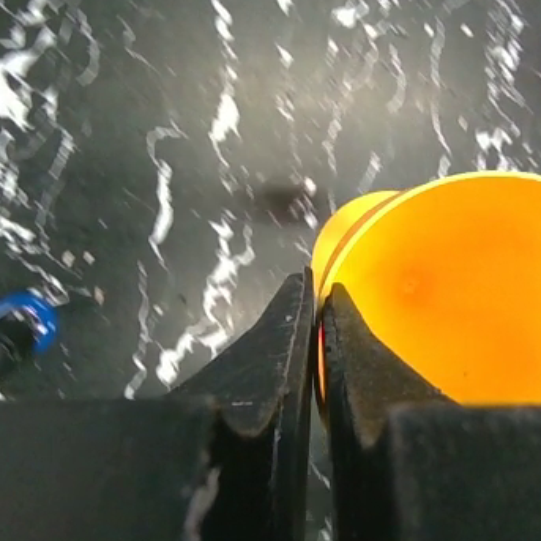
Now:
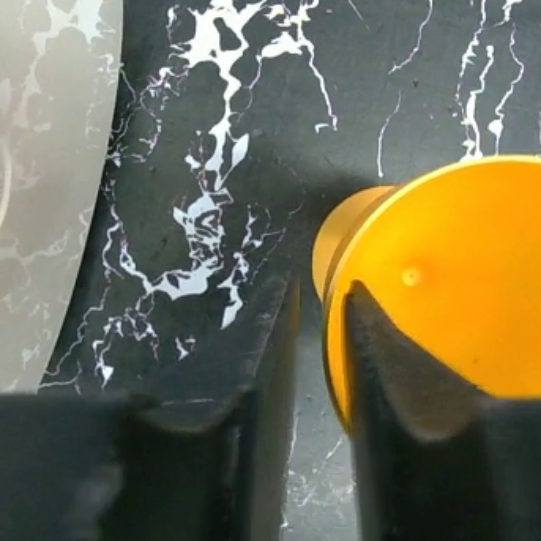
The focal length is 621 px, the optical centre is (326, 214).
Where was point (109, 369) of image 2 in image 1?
out of view
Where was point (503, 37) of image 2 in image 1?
out of view
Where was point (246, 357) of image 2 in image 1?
on the gripper
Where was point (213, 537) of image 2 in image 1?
on the gripper
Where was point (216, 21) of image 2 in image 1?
out of view
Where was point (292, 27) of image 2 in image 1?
out of view
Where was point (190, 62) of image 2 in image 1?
out of view
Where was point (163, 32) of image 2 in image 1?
out of view
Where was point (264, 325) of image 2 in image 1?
on the gripper
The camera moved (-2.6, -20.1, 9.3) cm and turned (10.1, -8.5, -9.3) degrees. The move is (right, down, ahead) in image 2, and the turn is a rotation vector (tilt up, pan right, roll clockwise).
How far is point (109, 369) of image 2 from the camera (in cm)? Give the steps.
Match in image 1: out of view, so can't triangulate
Depth ~ 29.0 cm
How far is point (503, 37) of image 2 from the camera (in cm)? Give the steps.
Match in image 1: out of view, so can't triangulate
Depth ~ 30.6 cm
